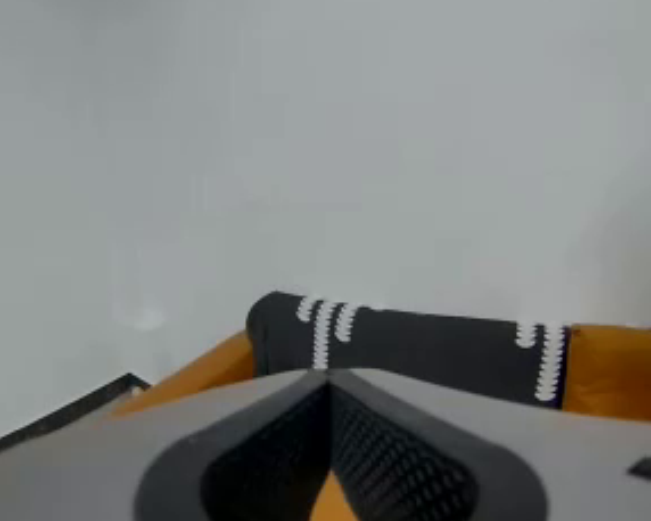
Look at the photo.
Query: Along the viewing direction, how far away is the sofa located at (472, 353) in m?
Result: 0.799
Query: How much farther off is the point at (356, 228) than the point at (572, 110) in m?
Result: 0.288
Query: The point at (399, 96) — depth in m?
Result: 0.772
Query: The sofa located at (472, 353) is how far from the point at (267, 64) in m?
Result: 0.958
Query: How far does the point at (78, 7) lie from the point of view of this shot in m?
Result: 1.006
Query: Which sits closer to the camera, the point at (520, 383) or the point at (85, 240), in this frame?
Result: point at (520, 383)
